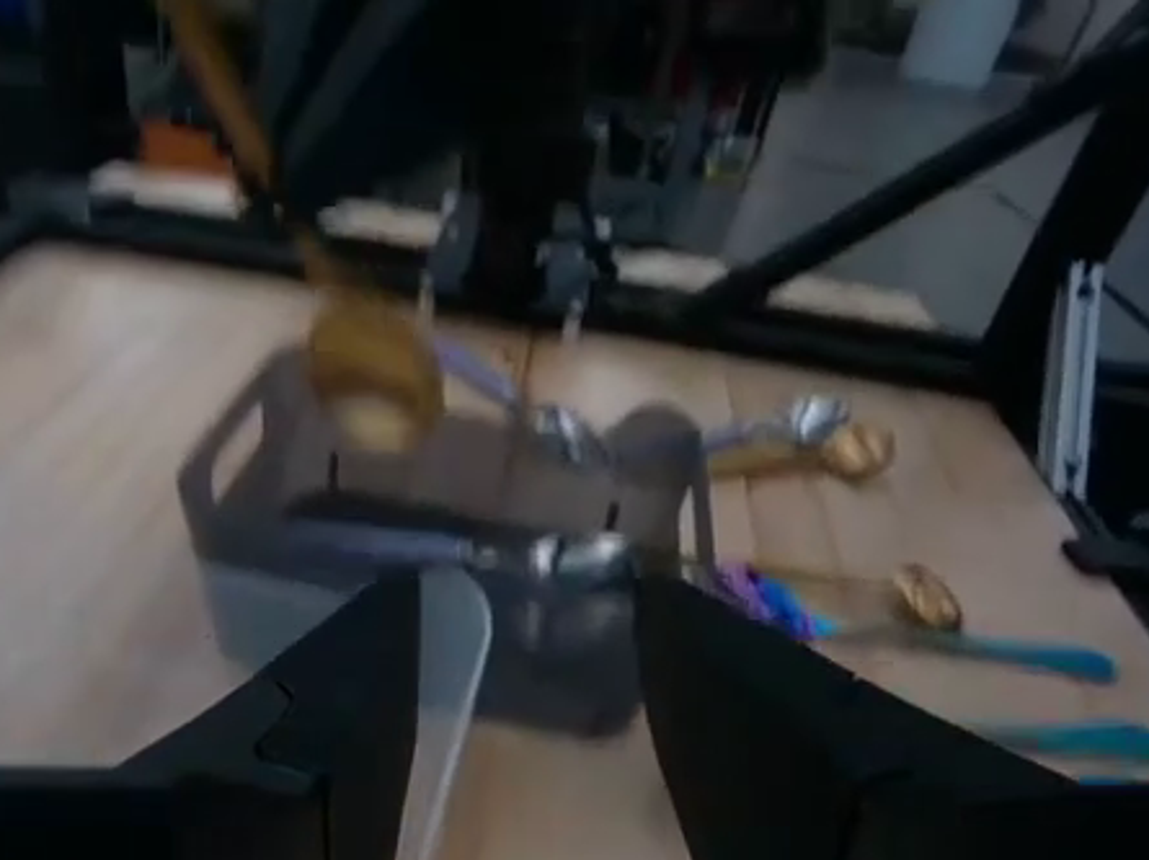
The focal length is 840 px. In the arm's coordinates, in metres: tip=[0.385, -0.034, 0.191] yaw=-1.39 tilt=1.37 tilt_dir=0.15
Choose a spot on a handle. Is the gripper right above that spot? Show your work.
Handle: pixel (1111, 739)
Where the gripper would land: below the picture
Error right in the picture: about 0.288 m
Error up in the picture: about 0.156 m
Picture right, in the arm's axes = (cos(yaw), sin(yaw)) = (cos(-1.39), sin(-1.39)) = (0.180, -0.984)
Picture up, in the arm's axes = (-sin(yaw), cos(yaw)) = (0.984, 0.180)
Move = error right * picture right + error up * picture up = 0.288 * (0.180, -0.984) + 0.156 * (0.984, 0.180) = (0.205, -0.255) m
New position = tip + move = (0.385, -0.034) + (0.205, -0.255) = (0.590, -0.289) m
Length of the move = sqrt(0.205^2 + (-0.255)^2) = 0.327 m
Lined up (within 0.02 m)? 0.327 >= 0.02, so no
